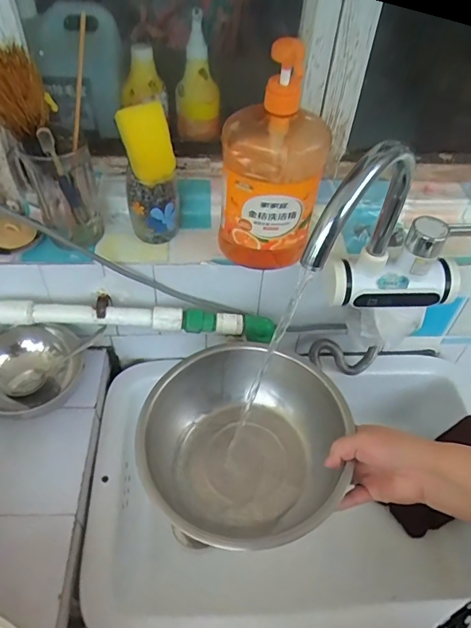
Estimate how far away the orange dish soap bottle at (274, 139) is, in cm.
54.7
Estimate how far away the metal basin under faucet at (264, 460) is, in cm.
53.8
